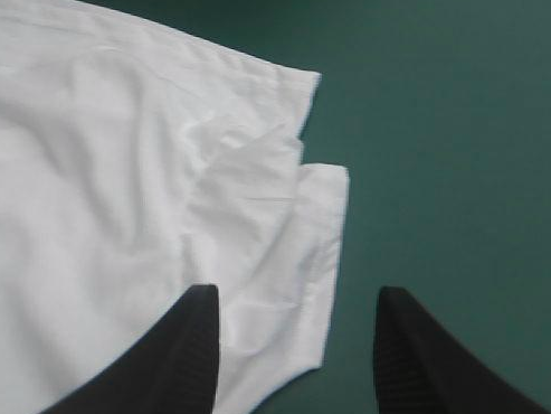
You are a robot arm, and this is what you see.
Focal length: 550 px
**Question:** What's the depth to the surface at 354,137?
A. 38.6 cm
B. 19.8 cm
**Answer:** A

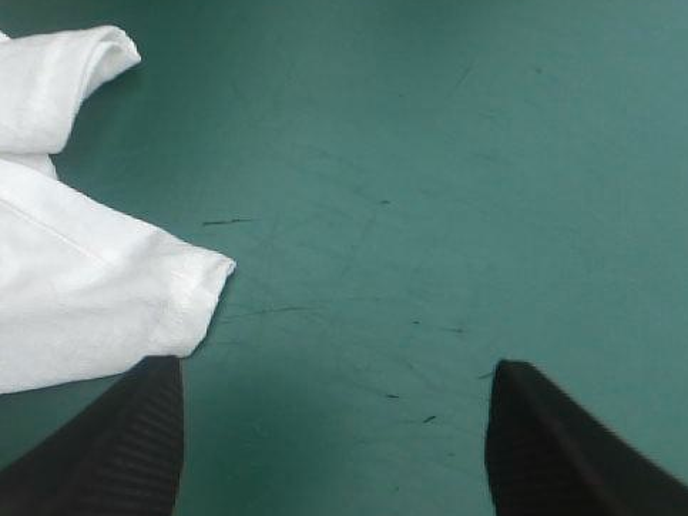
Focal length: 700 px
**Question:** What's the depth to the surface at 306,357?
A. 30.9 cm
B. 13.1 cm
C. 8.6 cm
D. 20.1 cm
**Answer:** A

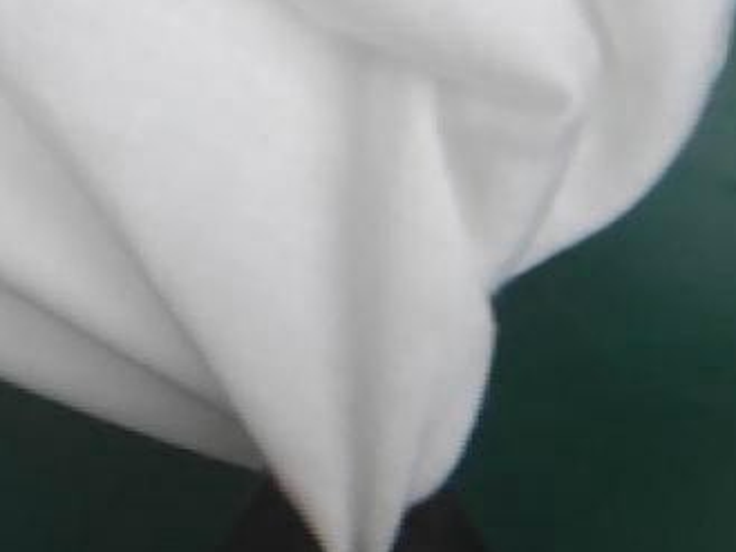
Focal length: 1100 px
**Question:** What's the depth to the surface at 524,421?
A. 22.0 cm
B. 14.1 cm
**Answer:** B

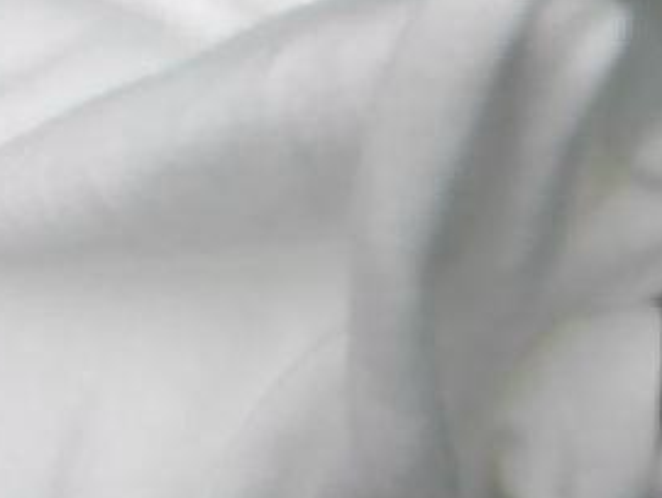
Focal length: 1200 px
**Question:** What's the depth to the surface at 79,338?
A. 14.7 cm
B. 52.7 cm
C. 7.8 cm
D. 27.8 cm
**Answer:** A

